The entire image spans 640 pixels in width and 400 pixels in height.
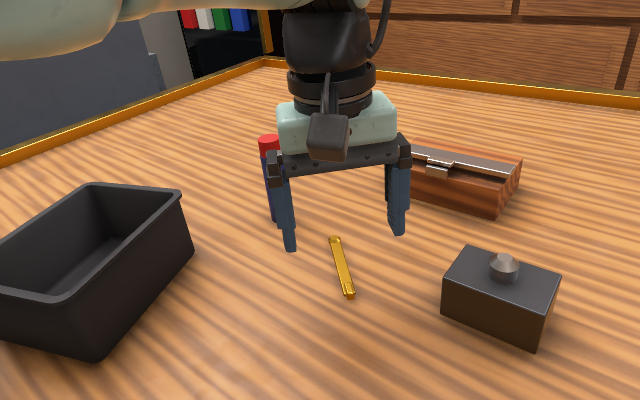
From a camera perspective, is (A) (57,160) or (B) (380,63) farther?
(B) (380,63)

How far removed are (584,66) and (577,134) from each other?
1.97 metres

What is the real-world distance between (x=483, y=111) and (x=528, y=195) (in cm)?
32.0

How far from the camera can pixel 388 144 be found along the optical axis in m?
0.35

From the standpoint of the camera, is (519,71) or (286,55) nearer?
(286,55)

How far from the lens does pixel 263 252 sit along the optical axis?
535mm

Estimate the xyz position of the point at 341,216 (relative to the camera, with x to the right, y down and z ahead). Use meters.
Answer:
(0.030, 0.023, 0.587)

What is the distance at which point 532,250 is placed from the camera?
0.49 m

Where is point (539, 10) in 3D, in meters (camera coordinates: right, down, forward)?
(1.197, -1.033, 2.318)

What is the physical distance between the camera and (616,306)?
41.2 cm

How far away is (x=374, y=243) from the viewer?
0.53 m

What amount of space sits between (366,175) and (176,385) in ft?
1.35

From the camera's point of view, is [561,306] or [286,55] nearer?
[286,55]

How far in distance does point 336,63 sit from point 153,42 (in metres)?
3.65

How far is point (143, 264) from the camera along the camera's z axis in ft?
1.49

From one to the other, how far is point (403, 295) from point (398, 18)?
9.156 feet

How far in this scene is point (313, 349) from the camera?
403mm

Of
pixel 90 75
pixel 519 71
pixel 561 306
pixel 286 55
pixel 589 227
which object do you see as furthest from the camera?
pixel 519 71

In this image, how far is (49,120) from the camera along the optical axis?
3.402ft

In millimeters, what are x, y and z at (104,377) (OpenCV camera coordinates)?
(-202, 166, 399)

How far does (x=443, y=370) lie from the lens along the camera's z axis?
14.62 inches

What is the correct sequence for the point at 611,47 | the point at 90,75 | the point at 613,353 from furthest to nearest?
the point at 611,47, the point at 90,75, the point at 613,353

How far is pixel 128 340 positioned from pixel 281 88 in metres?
0.81
